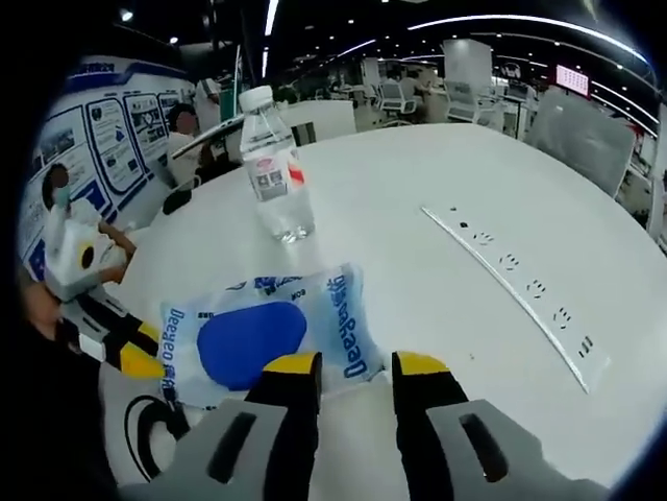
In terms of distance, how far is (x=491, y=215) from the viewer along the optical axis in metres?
0.327

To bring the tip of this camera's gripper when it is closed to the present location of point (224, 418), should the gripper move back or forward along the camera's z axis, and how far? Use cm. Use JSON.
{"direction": "back", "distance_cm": 7.8}

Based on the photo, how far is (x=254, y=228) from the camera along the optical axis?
0.342 metres

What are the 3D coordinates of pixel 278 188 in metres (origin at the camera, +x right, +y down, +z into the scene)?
(-0.083, -0.077, 0.237)

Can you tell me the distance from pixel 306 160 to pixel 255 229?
1.035 feet

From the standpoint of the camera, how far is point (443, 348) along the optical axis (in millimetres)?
180

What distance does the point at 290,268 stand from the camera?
0.881 feet

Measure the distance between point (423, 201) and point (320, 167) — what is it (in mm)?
278

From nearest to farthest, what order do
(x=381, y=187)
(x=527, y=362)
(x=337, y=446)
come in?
(x=337, y=446) → (x=527, y=362) → (x=381, y=187)

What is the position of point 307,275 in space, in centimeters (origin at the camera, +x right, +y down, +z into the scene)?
(-5.1, 2.3, 25.9)

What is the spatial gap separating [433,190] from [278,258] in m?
0.304

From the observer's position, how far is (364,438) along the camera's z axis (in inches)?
5.05

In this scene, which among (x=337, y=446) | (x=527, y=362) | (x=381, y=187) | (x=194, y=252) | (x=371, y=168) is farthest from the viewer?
(x=371, y=168)

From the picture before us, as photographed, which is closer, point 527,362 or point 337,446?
point 337,446

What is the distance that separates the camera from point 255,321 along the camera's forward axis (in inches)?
7.88

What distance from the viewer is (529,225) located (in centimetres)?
30.2

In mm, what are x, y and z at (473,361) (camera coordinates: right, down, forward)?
(113, 98, 165)

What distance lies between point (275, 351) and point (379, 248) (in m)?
0.176

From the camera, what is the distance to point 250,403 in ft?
0.202

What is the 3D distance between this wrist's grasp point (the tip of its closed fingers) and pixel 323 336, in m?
0.071

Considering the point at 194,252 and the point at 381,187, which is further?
the point at 381,187

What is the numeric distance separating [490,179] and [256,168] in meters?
0.505

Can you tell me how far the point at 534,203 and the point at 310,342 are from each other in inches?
20.44

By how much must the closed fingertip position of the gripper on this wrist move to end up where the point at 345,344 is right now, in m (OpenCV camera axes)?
(-0.016, 0.021, 0.051)

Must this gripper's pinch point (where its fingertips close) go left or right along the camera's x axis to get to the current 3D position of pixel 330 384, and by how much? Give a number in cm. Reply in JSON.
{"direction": "left", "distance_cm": 2.7}

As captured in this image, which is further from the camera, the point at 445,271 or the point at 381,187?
the point at 381,187

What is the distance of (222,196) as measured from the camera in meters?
0.459
